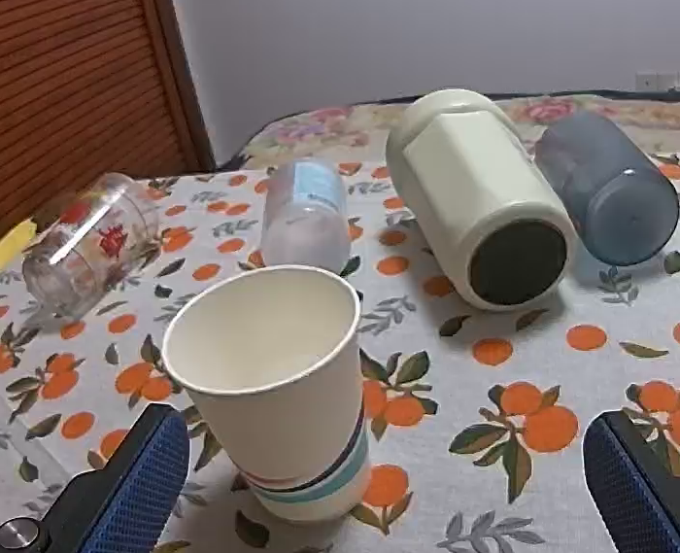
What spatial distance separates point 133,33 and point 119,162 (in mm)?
316

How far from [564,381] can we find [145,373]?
0.747 feet

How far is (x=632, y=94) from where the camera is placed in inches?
53.85

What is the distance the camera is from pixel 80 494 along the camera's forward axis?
88mm

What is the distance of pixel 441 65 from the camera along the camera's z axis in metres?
2.181

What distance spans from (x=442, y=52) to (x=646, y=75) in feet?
2.627

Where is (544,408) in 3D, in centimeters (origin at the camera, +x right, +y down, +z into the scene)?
(9.1, 6.0, 25.2)

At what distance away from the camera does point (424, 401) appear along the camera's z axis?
274mm

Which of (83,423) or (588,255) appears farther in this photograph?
(588,255)

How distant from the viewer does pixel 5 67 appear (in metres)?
0.900

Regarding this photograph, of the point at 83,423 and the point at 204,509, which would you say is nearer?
the point at 204,509

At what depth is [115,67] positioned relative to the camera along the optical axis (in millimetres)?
1197

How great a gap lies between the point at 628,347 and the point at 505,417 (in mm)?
77

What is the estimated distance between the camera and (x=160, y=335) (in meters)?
0.361

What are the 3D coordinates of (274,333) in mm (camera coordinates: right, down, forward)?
(-25, 22, 230)

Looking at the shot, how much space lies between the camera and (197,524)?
0.235 meters

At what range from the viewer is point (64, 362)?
1.166 feet

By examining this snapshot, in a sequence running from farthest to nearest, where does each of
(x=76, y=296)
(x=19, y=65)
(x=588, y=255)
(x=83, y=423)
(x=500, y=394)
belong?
(x=19, y=65), (x=76, y=296), (x=588, y=255), (x=83, y=423), (x=500, y=394)

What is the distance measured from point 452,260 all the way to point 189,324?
0.469ft

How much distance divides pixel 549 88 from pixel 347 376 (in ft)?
7.265

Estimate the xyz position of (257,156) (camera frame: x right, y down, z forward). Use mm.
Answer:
(-194, -277, 1369)

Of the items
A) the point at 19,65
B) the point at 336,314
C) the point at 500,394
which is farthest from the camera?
the point at 19,65

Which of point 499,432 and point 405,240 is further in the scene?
point 405,240
